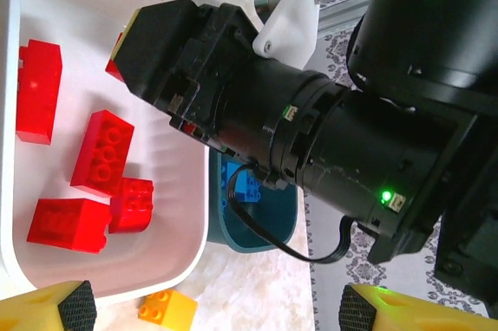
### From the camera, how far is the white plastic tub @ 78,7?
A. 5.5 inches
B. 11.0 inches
B. 11.0 inches

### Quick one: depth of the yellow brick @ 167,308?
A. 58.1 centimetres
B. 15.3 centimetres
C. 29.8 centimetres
C. 29.8 centimetres

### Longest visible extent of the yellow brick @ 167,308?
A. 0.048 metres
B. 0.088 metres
A. 0.048 metres

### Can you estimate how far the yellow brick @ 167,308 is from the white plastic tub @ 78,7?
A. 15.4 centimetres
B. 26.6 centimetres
B. 26.6 centimetres

